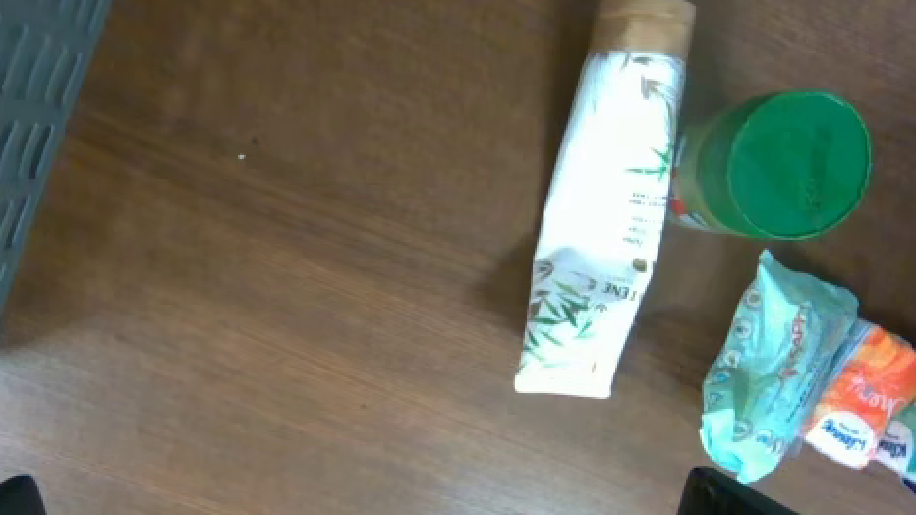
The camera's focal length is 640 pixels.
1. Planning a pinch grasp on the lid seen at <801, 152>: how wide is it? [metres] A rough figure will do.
Around 0.06 metres
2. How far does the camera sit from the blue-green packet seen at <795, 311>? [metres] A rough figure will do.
Around 0.34 metres
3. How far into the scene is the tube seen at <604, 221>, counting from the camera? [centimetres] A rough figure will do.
Around 32 centimetres
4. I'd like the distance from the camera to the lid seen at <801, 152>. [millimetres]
Around 280 millimetres
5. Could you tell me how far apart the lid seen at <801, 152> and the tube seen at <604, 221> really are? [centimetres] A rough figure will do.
Around 9 centimetres
